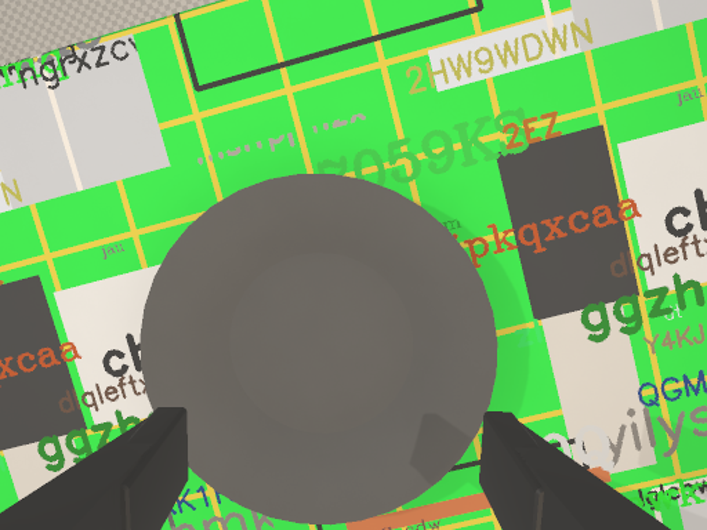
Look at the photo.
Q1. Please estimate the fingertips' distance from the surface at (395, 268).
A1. approximately 3.6 inches

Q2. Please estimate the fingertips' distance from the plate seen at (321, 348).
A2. approximately 3.4 inches

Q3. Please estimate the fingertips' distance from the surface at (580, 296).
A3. approximately 5.3 inches

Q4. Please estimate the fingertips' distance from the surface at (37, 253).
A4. approximately 6.7 inches

